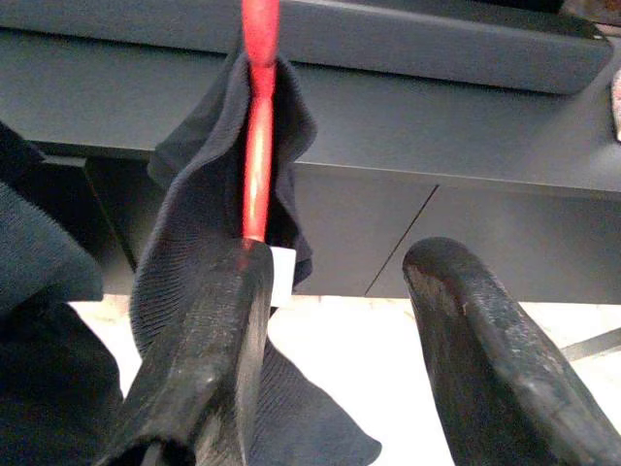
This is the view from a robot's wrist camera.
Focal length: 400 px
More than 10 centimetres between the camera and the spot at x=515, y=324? No
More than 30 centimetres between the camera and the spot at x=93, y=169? Yes
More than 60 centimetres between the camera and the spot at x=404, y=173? No
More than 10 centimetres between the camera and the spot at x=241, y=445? No
